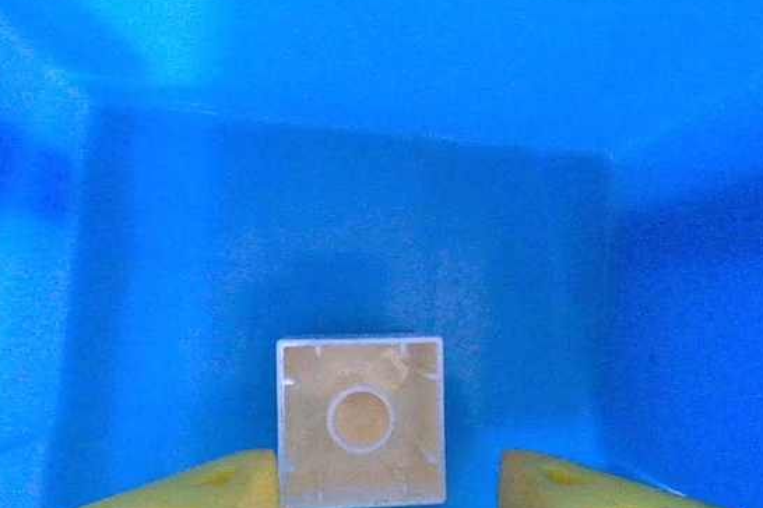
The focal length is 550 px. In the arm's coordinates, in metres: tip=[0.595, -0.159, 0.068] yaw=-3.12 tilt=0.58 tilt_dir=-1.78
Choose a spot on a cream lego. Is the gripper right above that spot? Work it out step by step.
Cream lego: pixel (361, 422)
Where the gripper would land: (376, 461)
Gap right in the image ≈ -0.004 m
Gap up in the image ≈ 0.007 m
Image right, in the arm's axes = (cos(yaw), sin(yaw)) = (cos(-3.12), sin(-3.12)) = (-1.000, -0.022)
Image up, in the arm's axes = (-sin(yaw), cos(yaw)) = (0.022, -1.000)
Move = gap right × image right + gap up × image up = -0.004 × (-1.000, -0.022) + 0.007 × (0.022, -1.000) = (0.004, -0.007) m
Target = tip + move = (0.595, -0.159) + (0.004, -0.007) = (0.599, -0.166) m
Distance to move = √(0.004² + (-0.007)²) = 0.008 m
Lined up (within 0.02 m)? 0.008 < 0.02, so yes
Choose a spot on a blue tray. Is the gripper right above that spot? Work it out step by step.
Blue tray: pixel (365, 49)
Where the gripper would land: (376, 461)
Gap right in the image ≈ -0.004 m
Gap up in the image ≈ 0.075 m
Image right, in the arm's axes = (cos(yaw), sin(yaw)) = (cos(-3.12), sin(-3.12)) = (-1.000, -0.022)
Image up, in the arm's axes = (-sin(yaw), cos(yaw)) = (0.022, -1.000)
Move = gap right × image right + gap up × image up = -0.004 × (-1.000, -0.022) + 0.075 × (0.022, -1.000) = (0.006, -0.075) m
Target = tip + move = (0.595, -0.159) + (0.006, -0.075) = (0.601, -0.234) m
Distance to move = √(0.006² + (-0.075)²) = 0.075 m
Lined up (within 0.02 m)? 0.075 ≥ 0.02, so no
